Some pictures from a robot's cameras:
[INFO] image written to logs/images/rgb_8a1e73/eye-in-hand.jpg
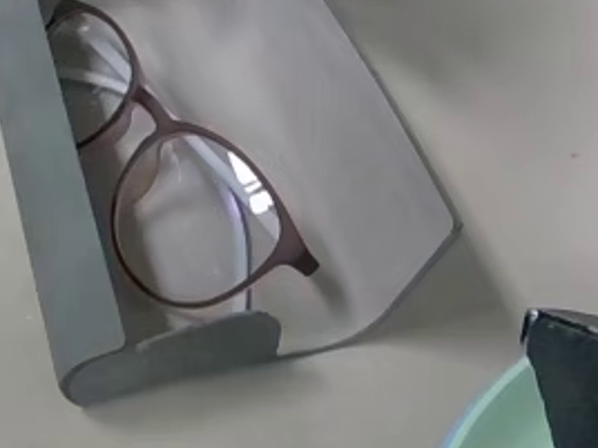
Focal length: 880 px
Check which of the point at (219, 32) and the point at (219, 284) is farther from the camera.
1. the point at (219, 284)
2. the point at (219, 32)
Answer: 2
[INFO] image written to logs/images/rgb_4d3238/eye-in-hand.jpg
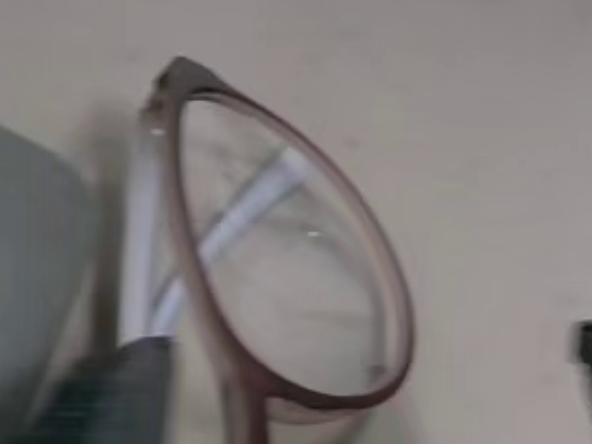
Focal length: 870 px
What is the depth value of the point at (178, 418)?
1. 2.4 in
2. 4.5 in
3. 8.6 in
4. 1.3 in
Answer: 2
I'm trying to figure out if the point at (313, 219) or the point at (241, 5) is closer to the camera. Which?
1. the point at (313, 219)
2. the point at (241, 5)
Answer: 1
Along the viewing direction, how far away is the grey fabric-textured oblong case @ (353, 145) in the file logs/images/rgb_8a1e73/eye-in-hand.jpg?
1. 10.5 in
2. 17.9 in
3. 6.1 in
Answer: 1
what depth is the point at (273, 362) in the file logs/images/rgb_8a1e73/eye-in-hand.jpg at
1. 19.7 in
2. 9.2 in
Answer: 2
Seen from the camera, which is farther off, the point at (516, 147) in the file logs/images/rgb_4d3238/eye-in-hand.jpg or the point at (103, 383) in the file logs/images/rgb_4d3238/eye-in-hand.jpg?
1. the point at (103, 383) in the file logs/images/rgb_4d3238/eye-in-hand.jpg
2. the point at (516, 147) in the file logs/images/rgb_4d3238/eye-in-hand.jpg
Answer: 2
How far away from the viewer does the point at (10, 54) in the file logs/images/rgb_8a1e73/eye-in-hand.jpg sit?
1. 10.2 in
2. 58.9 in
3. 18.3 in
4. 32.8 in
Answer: 1
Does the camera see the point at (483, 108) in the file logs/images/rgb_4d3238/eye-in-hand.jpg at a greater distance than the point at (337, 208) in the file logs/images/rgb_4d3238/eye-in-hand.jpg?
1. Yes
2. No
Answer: 1
